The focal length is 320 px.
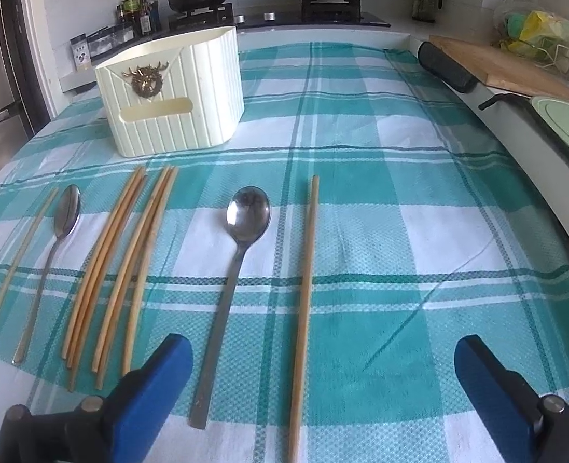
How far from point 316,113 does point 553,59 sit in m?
0.666

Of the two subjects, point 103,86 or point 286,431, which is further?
point 103,86

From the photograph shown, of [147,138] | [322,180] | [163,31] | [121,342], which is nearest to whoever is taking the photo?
[121,342]

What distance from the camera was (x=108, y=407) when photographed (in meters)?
0.066

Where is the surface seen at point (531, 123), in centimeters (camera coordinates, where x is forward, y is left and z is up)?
(24.3, -25.1, 11.6)

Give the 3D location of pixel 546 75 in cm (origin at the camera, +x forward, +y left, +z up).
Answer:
(37.7, -46.2, 29.5)

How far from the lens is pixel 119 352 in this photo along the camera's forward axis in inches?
7.05

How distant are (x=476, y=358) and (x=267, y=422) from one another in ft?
0.367

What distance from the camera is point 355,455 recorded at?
127mm

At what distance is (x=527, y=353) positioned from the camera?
14.7cm

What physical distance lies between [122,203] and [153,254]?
0.294ft

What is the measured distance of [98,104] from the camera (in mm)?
582

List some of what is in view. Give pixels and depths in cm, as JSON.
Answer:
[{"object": "cream utensil holder", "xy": [172, 100], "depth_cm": 31.5}, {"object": "wooden board", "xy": [509, 72], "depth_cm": 34.0}, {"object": "smaller spoon", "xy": [237, 267], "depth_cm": 22.6}]

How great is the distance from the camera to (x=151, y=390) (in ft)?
0.259

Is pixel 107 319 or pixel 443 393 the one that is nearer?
pixel 443 393

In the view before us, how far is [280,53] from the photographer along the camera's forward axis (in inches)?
26.26

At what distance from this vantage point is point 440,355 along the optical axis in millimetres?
160

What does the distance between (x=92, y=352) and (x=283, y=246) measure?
0.161m
